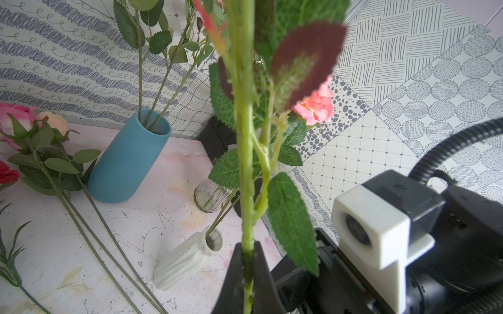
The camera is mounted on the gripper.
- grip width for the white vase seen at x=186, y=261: 0.058 m.
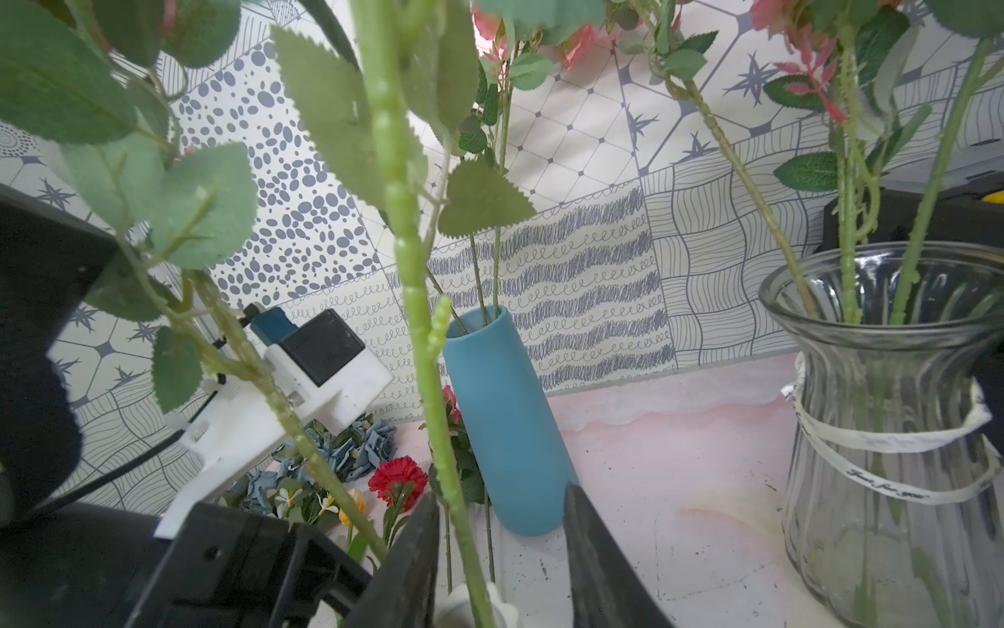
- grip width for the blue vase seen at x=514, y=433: 0.083 m.
